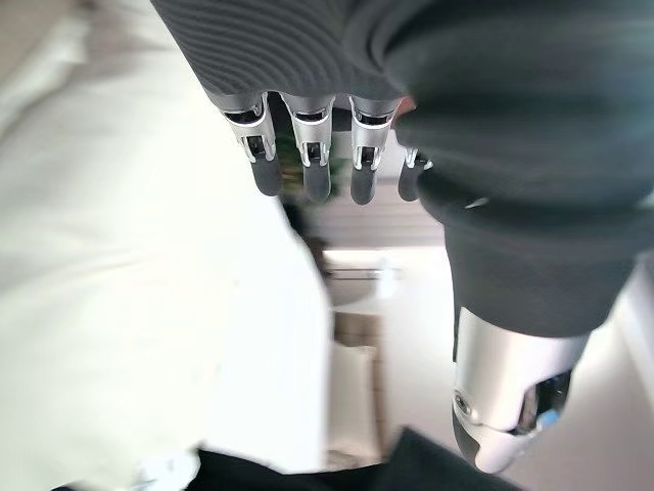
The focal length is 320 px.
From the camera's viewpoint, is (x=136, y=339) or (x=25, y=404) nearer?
(x=25, y=404)

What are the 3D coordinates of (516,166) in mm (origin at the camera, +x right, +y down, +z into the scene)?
(27, -14, 47)

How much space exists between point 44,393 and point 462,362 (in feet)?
1.470

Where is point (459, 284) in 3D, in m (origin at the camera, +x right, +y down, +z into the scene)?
(0.028, 0.005, 0.071)

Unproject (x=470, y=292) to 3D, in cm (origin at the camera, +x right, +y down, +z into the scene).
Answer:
(3.0, 0.6, 6.9)

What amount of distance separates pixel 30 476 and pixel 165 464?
0.632ft

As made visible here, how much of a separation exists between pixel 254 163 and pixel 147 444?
48.0cm

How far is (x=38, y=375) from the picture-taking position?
342mm

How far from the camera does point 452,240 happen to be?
0.064 m

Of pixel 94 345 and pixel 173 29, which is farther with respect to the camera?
pixel 94 345

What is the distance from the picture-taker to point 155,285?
19.27 inches

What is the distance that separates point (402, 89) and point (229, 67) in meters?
0.045

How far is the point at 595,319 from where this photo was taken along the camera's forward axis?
61 mm

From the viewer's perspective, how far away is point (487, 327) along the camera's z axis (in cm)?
7.2

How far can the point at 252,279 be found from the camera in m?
0.838

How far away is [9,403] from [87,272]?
157 mm

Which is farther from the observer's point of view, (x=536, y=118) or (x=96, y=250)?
(x=96, y=250)

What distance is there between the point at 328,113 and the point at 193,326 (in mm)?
516

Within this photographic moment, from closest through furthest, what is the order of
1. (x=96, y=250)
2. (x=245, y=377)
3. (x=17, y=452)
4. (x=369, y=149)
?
(x=369, y=149), (x=17, y=452), (x=96, y=250), (x=245, y=377)

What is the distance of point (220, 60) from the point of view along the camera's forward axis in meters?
0.076

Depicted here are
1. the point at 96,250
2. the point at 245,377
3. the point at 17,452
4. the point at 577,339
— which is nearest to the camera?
the point at 577,339

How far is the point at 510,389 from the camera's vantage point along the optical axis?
0.080 meters

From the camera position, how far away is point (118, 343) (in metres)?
0.421
